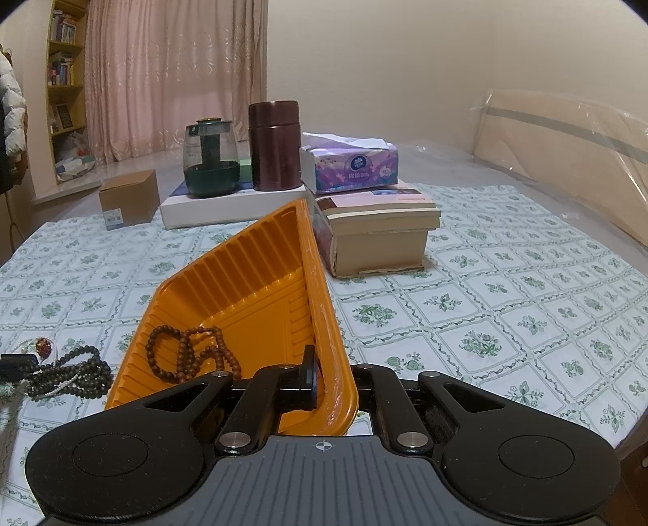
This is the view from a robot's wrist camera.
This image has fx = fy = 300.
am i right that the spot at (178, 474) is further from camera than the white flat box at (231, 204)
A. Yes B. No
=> B
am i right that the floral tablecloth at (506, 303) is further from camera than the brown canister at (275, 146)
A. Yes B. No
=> B
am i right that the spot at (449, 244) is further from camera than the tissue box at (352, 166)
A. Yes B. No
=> A
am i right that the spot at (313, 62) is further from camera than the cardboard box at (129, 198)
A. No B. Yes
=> B
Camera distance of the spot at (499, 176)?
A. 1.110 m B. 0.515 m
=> A
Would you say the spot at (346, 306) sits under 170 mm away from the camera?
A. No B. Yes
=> A
